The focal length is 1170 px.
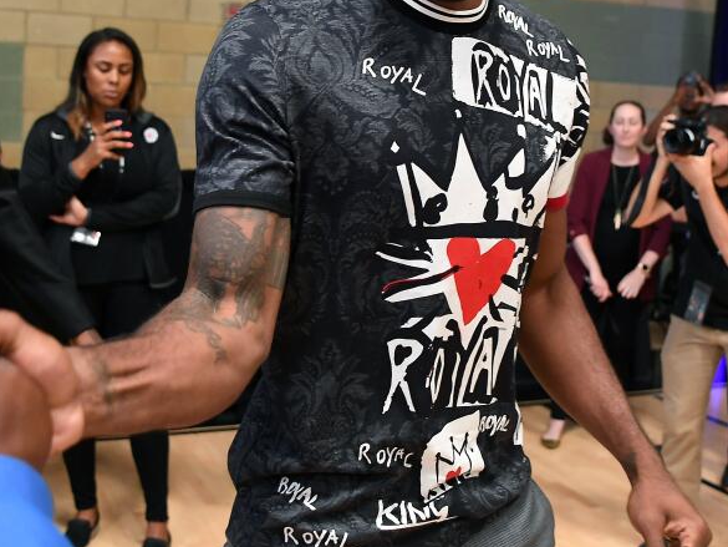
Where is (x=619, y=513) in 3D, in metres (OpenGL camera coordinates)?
(1.08, -1.01, -5.07)

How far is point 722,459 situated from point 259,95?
496 cm

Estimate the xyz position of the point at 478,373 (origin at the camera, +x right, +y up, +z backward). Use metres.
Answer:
(0.16, -0.14, -1.70)

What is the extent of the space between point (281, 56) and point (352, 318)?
365 millimetres

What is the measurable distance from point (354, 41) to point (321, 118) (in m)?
0.13

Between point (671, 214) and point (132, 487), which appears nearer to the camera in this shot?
point (132, 487)

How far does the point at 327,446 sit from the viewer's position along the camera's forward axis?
5.28 feet

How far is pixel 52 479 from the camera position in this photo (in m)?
5.18

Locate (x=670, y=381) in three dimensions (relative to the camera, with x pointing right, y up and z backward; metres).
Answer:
(1.22, -0.43, -4.73)

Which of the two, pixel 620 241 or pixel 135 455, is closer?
pixel 135 455

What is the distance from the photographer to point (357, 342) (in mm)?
1605

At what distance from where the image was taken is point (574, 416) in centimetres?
204

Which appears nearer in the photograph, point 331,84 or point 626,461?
point 331,84

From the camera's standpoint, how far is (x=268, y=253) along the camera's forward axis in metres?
1.47

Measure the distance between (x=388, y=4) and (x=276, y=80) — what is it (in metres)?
0.24

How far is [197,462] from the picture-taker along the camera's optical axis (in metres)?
5.45

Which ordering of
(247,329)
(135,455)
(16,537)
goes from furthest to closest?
(135,455) → (247,329) → (16,537)

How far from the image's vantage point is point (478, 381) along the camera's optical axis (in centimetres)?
170

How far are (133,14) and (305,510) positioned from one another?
6.08 m

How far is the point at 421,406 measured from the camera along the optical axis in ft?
5.40

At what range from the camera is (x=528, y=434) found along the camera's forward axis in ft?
20.4

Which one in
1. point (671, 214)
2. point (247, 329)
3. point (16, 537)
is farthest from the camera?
point (671, 214)

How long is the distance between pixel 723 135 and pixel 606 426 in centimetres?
284
